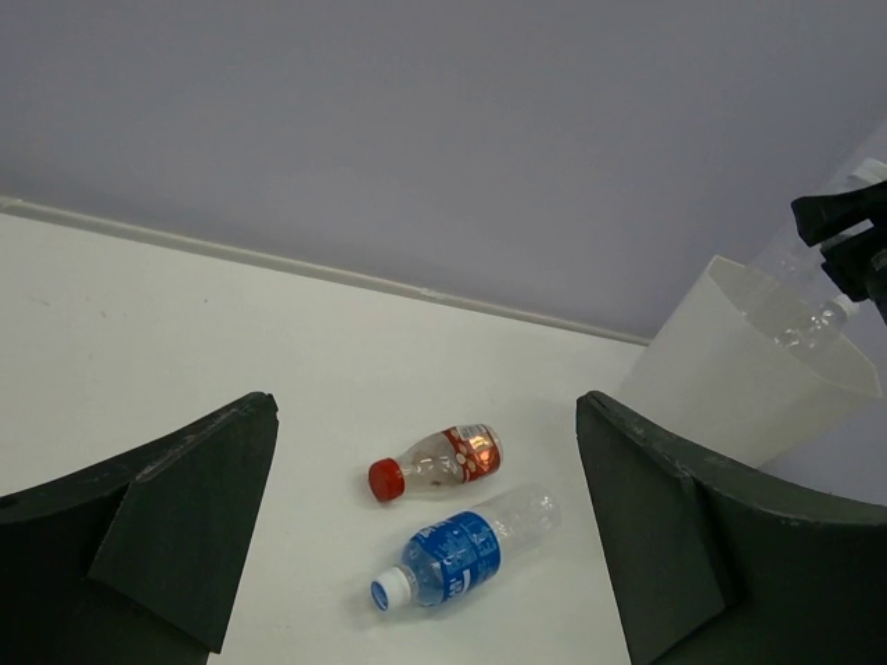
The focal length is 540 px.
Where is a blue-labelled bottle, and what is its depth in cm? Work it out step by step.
Position in the image: (453, 554)
Edge pixels: (448, 519), (480, 584)
Span in pixels = √((480 − 448)² + (584 − 519)²) = 72 px
Actual span ≈ 6.0 cm
Distance from the camera = focal length × actual span ÷ span in pixels = 540 × 6.0 ÷ 72 = 45.0 cm
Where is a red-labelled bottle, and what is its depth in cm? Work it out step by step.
Position in the image: (458, 456)
Edge pixels: (369, 480), (499, 443)
Span in pixels = √((499 − 369)² + (480 − 443)²) = 135 px
Actual span ≈ 14.7 cm
Distance from the camera = focal length × actual span ÷ span in pixels = 540 × 14.7 ÷ 135 = 58.8 cm
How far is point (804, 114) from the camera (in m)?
0.786
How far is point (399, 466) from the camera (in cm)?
52.8
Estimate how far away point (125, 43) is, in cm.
54.5
